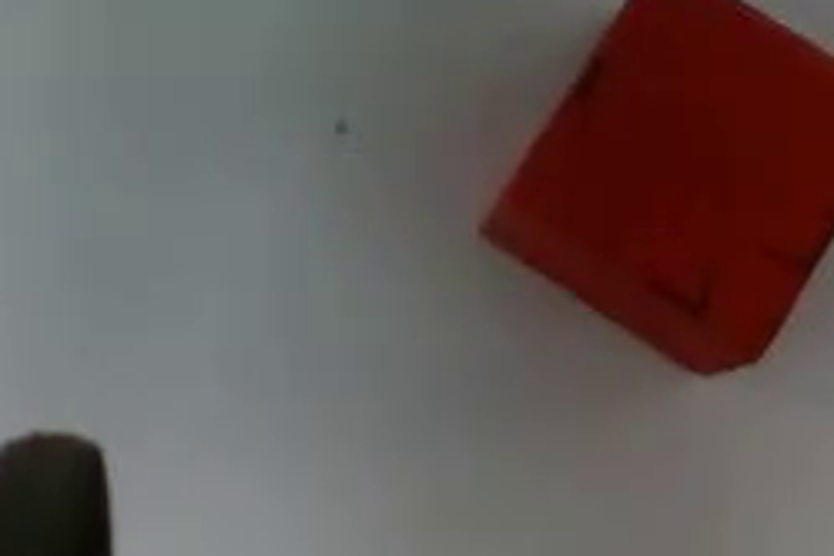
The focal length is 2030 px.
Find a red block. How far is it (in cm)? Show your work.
Position in the image: (698, 165)
Opposite edges: (568, 93), (825, 251)
Apparent span = √((825 − 568)² + (251 − 93)²) = 302 px
True span ≈ 4.8 cm
Distance from the camera = focal length × true span / apparent span = 2030 × 4.8 / 302 = 32.3 cm
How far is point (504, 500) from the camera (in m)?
0.379
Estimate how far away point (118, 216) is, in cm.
39.5
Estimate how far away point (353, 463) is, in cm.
38.2
